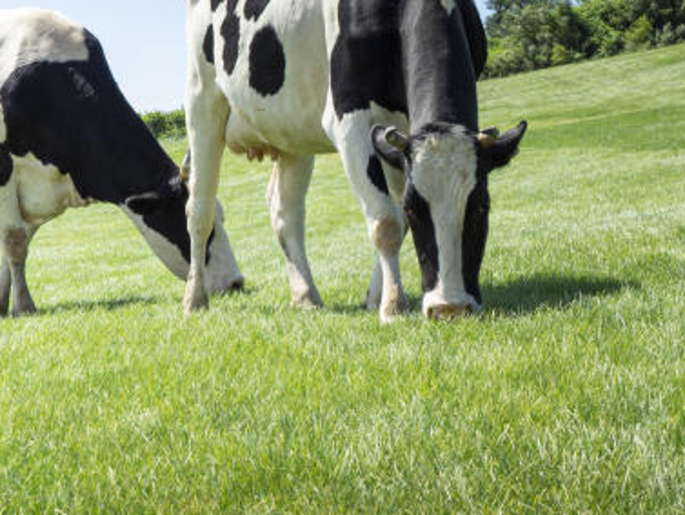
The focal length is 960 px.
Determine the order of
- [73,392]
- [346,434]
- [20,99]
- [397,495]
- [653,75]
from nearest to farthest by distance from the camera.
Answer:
[397,495] < [346,434] < [73,392] < [20,99] < [653,75]

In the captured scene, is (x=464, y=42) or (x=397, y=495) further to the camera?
(x=464, y=42)

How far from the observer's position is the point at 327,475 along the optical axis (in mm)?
2970

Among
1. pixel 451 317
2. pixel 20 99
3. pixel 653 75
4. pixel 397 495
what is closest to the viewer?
pixel 397 495

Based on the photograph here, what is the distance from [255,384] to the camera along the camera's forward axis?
4236 mm

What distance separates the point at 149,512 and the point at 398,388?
4.34 ft

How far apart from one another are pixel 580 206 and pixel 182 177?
7460mm

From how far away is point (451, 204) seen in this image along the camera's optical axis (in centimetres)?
563

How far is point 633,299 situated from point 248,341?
2153 mm

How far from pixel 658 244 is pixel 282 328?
11.0 ft

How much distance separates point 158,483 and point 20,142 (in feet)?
28.1

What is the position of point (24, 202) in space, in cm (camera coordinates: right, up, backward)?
(-346, 63, -1114)

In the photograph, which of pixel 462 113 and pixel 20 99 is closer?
pixel 462 113

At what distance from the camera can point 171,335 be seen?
5.96m

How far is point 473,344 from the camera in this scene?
15.2 feet

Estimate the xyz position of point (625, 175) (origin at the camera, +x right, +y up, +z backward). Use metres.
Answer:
(5.81, 1.67, -19.10)

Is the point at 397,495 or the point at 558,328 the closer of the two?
the point at 397,495

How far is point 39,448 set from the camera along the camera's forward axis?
11.9 feet

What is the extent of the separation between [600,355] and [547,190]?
15.2 metres

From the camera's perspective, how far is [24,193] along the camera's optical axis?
11.1 m

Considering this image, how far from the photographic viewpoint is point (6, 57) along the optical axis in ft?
36.1

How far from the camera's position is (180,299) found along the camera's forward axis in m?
10.4

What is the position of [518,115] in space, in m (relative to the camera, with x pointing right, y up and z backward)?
(7.32, 5.88, -39.03)
